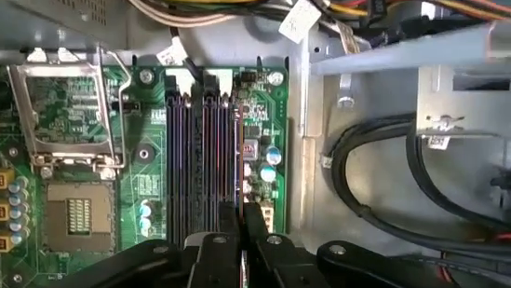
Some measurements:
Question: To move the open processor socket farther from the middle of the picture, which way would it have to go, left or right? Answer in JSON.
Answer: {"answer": "left"}

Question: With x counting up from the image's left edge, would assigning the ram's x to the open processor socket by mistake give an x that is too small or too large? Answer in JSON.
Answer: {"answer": "too large"}

